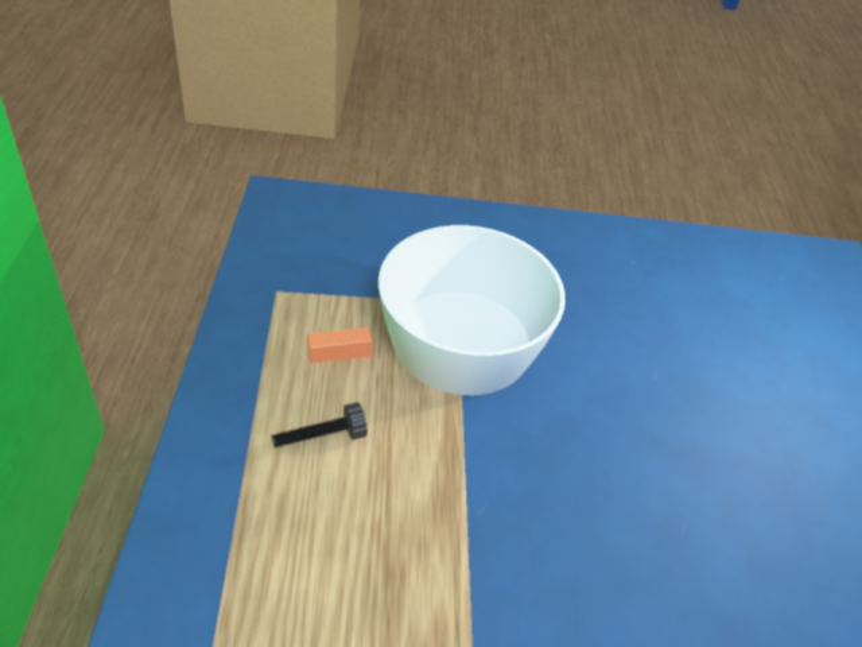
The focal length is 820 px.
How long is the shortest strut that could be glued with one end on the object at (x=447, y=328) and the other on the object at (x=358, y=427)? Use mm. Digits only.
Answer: 79
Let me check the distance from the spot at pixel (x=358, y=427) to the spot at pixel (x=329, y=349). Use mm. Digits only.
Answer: 120
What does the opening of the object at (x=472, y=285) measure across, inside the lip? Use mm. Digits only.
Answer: 203
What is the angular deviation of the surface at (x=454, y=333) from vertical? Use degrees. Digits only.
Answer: 90
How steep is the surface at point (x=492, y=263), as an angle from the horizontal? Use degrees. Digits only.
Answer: 77
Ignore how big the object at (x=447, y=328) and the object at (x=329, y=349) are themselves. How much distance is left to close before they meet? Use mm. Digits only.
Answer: 21
